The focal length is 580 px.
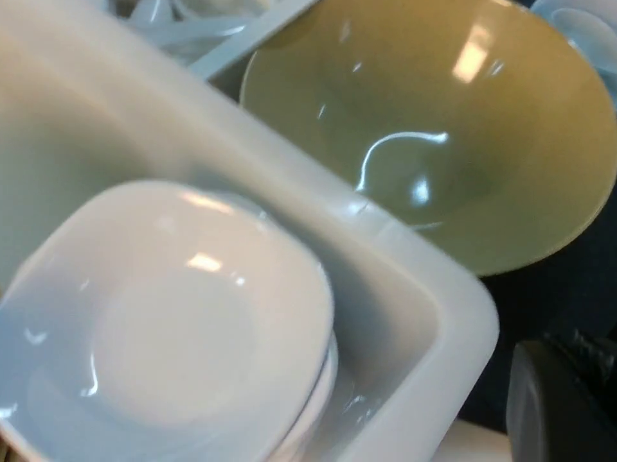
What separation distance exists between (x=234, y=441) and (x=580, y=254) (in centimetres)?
27.6

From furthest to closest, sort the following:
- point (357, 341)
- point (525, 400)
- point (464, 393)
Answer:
point (357, 341), point (464, 393), point (525, 400)

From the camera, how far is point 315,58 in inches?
15.50

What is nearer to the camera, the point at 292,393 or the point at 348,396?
the point at 292,393

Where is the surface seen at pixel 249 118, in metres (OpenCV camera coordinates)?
(-0.026, -0.050, 0.259)

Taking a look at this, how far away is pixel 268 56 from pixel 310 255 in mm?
174

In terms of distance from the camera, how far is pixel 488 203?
38.2cm

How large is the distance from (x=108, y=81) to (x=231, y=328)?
139mm

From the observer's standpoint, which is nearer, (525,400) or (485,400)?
(525,400)

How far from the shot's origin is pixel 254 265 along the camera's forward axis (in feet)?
0.820

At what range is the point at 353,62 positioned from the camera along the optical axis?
1.368ft

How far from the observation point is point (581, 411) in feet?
0.277

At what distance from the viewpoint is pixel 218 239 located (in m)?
0.253

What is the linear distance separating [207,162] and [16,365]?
0.116m

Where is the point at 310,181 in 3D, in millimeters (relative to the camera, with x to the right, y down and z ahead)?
(1, -21, 246)

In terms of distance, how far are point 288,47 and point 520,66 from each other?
16.0 cm

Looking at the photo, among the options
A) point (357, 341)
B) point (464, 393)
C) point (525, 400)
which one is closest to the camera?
point (525, 400)

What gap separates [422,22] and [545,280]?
0.203 m

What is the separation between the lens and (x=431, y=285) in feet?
0.739

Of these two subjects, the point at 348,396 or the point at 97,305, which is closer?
the point at 97,305

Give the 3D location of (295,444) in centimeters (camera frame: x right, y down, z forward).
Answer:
(-0.5, 8.2, 22.3)

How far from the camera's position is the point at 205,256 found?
255 mm

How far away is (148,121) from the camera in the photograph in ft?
0.961
